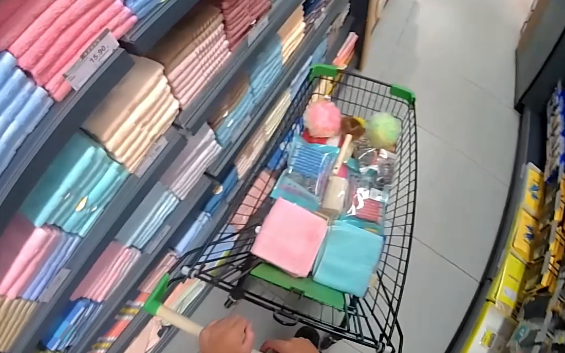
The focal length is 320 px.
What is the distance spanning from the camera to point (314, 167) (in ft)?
3.399

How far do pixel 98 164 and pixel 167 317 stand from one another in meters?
0.328

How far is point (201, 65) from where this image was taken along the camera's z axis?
675 mm

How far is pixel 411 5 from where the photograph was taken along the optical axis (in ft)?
7.110

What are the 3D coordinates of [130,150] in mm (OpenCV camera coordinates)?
(-308, -55, 593)

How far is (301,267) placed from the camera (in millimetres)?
888

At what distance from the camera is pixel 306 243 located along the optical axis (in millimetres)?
900

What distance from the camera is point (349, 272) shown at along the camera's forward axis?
0.895 m

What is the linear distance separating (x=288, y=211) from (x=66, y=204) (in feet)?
1.988

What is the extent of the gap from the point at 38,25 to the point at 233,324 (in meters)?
0.577

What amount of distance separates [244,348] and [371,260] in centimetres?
49.9

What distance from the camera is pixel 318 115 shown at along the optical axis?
3.504 feet

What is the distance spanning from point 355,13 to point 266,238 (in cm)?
133.5

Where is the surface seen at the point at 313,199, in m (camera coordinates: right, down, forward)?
(0.100, 0.072, 1.011)

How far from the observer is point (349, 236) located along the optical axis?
89.6 centimetres

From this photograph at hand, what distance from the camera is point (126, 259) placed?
0.792 m

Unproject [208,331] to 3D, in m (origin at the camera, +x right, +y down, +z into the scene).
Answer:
(-0.119, 0.281, 0.512)

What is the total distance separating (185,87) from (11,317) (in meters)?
0.674
